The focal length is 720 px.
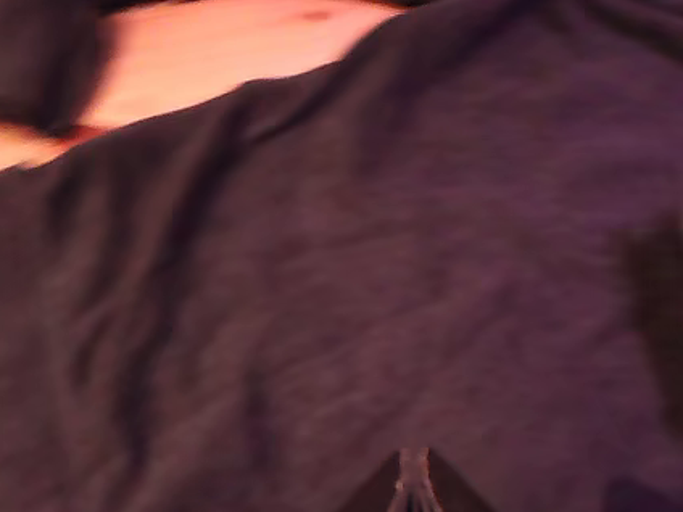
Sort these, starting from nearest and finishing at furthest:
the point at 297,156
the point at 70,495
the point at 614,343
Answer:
the point at 70,495 < the point at 614,343 < the point at 297,156

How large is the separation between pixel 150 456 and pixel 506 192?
0.212 metres

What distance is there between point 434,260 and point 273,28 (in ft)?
0.583

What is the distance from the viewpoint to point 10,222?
0.336 m

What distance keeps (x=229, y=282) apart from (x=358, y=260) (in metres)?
0.060

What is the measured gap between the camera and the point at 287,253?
342mm

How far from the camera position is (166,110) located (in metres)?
0.393

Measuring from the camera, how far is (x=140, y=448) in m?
0.288

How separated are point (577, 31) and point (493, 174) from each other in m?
0.123

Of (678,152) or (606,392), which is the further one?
(678,152)

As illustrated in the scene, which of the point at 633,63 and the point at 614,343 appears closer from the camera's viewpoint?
the point at 614,343

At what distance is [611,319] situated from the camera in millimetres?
329

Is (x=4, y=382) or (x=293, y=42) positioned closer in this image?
(x=4, y=382)

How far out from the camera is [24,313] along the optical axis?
0.316 m

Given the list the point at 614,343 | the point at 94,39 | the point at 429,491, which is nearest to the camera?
the point at 429,491

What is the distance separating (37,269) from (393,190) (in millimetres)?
168

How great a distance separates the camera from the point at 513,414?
0.301 meters

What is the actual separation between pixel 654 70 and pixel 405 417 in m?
0.263

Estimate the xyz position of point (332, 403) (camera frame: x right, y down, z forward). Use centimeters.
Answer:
(-0.4, 6.2, 30.2)

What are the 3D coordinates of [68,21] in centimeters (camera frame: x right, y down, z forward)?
(-13.9, -11.9, 39.4)

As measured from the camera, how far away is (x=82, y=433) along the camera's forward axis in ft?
0.949

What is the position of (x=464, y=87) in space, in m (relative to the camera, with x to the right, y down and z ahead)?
(0.068, -0.093, 0.407)

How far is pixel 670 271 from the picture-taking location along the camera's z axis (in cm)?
34.5
